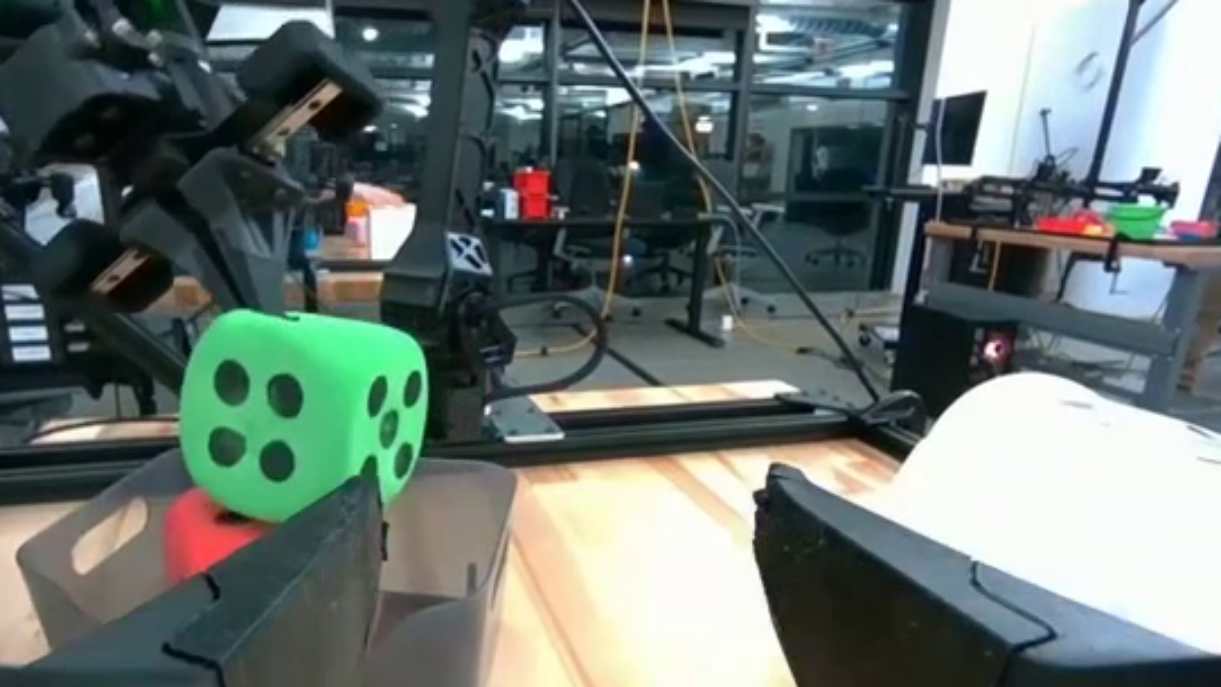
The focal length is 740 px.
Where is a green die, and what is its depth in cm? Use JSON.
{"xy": [302, 406], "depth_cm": 27.2}
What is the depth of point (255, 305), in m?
0.32
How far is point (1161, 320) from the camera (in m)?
2.54
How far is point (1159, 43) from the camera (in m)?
3.11
